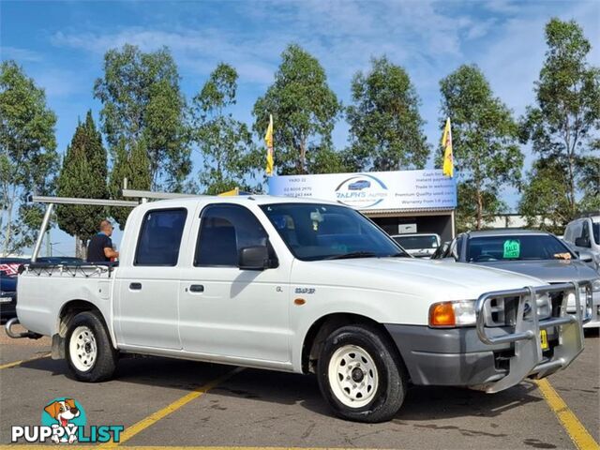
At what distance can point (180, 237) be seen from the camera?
6633 millimetres

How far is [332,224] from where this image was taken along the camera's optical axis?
20.7 ft

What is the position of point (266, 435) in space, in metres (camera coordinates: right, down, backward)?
(-0.25, 1.58, -5.00)

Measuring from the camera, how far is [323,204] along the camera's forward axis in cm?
666

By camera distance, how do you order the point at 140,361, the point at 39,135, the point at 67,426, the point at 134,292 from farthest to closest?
the point at 39,135 > the point at 140,361 > the point at 134,292 > the point at 67,426

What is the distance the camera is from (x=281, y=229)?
19.6 feet

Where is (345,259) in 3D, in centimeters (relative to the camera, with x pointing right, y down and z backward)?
(40, 30, -577)

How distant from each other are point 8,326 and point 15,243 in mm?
32442

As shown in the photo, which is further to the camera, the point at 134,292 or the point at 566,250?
the point at 566,250

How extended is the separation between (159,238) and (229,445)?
270 cm

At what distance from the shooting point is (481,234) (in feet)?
34.2

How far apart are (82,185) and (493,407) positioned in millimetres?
30676

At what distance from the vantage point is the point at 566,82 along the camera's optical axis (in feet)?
105

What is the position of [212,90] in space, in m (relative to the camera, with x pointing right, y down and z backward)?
(-5.00, -7.67, -37.84)

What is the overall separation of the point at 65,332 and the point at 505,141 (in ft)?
109

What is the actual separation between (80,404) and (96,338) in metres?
1.03

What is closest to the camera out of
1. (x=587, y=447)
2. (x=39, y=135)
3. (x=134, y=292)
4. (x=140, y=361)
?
(x=587, y=447)

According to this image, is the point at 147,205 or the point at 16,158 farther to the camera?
the point at 16,158

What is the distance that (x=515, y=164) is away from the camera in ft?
119

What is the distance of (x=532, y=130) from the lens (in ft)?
113

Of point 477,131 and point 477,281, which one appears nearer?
point 477,281

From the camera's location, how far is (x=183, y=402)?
6.19 m

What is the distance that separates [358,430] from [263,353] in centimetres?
116
